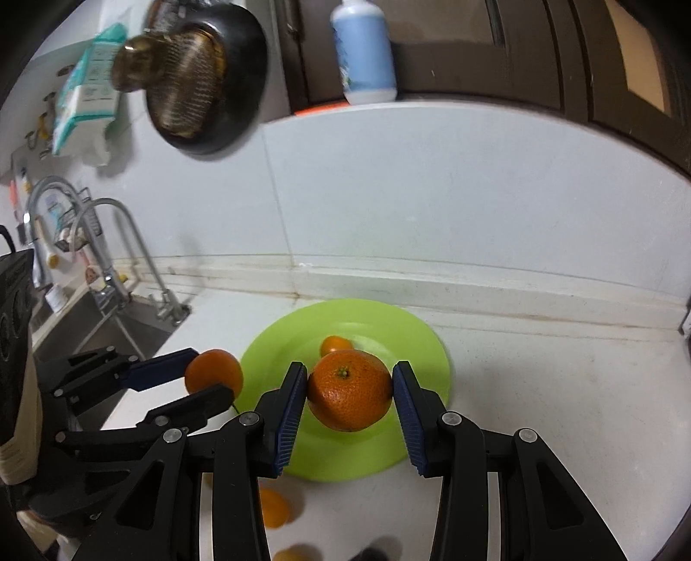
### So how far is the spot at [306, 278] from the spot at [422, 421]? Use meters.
roughly 0.307m

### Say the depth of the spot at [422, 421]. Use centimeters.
About 7.6cm.

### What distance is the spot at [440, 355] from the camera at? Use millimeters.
Around 247mm.

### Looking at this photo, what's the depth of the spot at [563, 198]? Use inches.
The depth is 7.9in.

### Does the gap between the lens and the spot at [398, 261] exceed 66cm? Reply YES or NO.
NO

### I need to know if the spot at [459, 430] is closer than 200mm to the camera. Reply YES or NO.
YES

